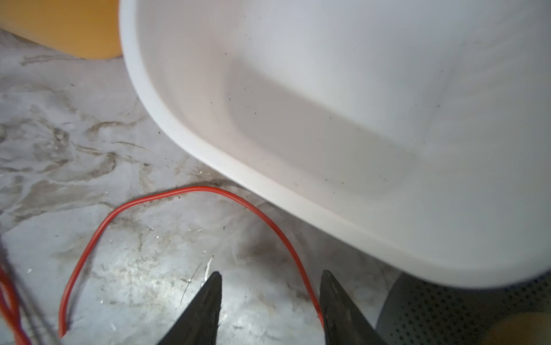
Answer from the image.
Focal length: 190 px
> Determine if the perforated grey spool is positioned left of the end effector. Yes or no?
No.
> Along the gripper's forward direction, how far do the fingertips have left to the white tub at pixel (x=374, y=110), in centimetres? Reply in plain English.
Looks like 6.3 cm.
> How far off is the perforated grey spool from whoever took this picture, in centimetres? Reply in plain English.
It's roughly 11.5 cm from the lens.
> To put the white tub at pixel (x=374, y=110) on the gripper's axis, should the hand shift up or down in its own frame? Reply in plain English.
Go up.
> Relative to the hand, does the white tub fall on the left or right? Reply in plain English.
Confirmed: right.
